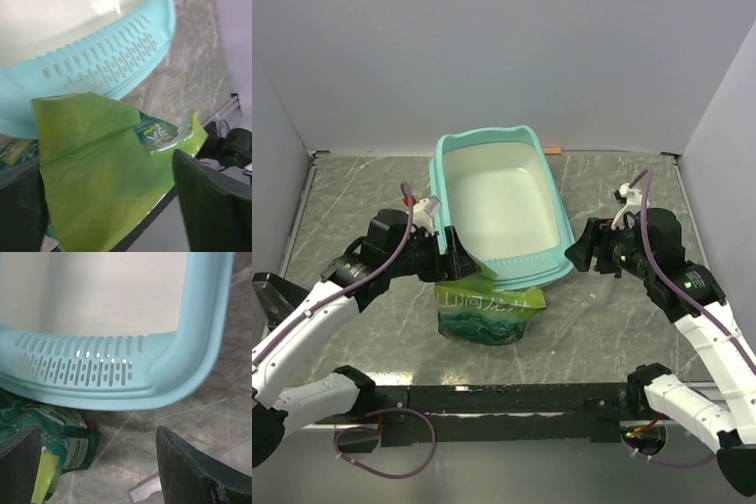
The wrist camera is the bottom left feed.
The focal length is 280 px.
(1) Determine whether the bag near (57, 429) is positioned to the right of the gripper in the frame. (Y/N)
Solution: N
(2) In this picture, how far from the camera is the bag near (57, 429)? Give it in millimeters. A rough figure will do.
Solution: 326
